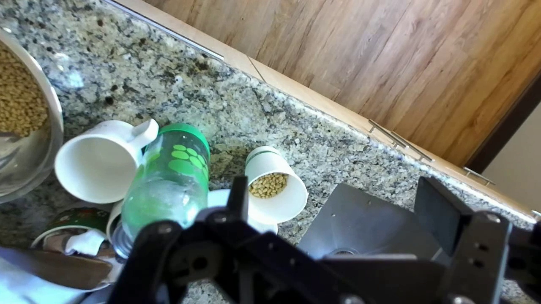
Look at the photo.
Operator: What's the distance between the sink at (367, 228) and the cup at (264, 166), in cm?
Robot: Just about 52.4 cm.
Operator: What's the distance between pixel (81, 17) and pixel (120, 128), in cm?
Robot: Just about 14.5 cm.
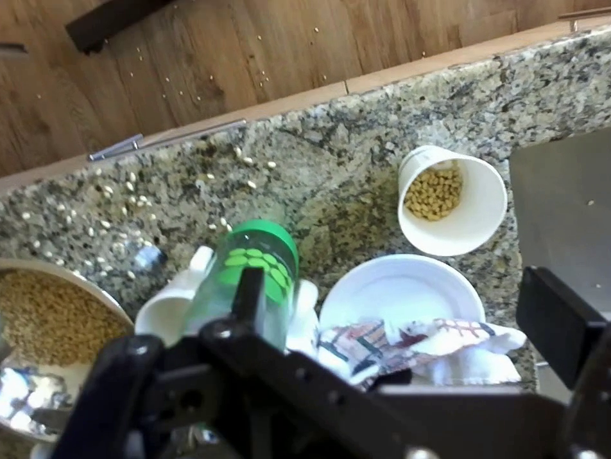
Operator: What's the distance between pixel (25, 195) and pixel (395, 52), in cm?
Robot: Just about 102.4 cm.
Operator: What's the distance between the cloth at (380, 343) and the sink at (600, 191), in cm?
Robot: Just about 37.0 cm.
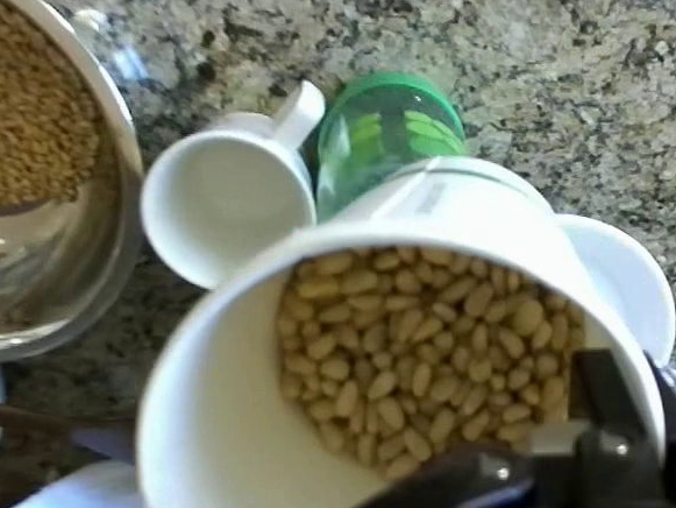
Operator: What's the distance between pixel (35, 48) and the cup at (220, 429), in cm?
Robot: Just about 41.2 cm.
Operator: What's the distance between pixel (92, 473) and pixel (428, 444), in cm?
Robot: Just about 48.7 cm.
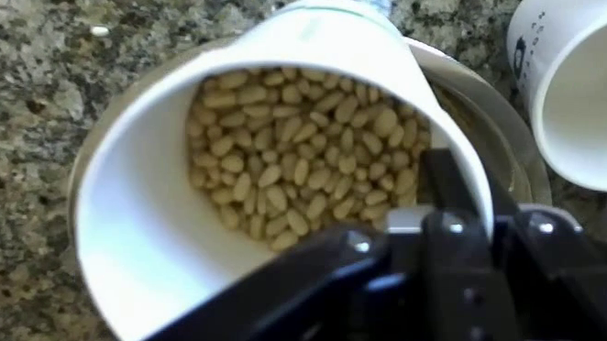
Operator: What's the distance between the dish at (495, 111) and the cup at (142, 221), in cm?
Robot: Just about 19.2 cm.
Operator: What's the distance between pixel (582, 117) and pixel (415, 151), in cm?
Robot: Just about 19.0 cm.
